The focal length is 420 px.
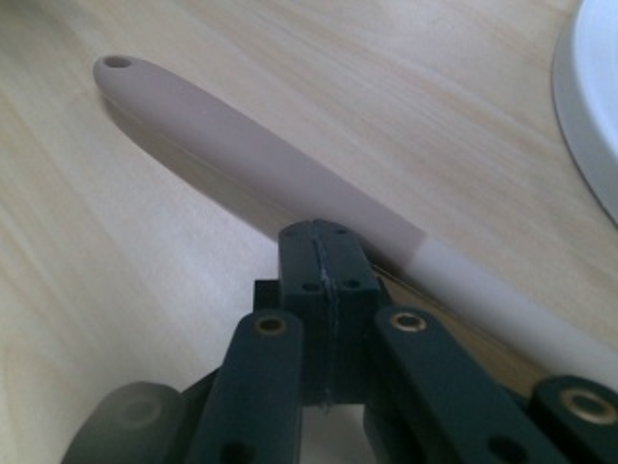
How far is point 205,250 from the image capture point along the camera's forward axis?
120mm

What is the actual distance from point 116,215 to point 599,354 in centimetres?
12.6

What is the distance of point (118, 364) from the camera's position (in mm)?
104

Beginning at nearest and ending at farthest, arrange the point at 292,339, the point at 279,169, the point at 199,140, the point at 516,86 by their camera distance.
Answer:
the point at 292,339 < the point at 279,169 < the point at 199,140 < the point at 516,86

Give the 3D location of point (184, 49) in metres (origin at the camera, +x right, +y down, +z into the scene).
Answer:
(-0.051, -0.074, 0.166)

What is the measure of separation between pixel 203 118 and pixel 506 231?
9.4 cm

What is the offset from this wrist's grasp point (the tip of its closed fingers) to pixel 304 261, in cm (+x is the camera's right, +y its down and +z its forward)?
(-0.1, -0.1, -3.0)

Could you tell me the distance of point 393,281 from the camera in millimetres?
96

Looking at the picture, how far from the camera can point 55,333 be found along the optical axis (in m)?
0.108

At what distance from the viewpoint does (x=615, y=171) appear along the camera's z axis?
0.398 ft

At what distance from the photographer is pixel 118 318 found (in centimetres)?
11.0

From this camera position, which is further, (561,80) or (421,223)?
(561,80)

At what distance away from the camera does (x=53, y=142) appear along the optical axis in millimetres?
142

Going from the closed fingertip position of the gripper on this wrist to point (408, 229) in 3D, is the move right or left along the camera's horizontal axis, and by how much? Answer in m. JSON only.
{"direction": "right", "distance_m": 0.022}

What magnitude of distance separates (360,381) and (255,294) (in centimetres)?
2.5

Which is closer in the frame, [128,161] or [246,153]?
[246,153]

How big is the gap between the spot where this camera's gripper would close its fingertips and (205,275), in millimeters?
30

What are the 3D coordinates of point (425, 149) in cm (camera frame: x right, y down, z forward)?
(3.7, -2.6, 13.8)

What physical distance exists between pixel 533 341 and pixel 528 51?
121mm

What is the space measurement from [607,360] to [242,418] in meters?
0.072

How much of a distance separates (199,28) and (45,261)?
0.373 ft

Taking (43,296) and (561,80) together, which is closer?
(43,296)

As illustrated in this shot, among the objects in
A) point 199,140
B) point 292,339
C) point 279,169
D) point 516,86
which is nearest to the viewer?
point 292,339

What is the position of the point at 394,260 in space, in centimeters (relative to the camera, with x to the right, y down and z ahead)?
(1.9, 0.6, 9.4)

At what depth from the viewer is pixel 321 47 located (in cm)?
16.4

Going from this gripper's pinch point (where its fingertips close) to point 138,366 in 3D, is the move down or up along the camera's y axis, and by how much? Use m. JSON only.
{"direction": "down", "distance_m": 0.028}

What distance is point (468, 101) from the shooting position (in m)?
0.148
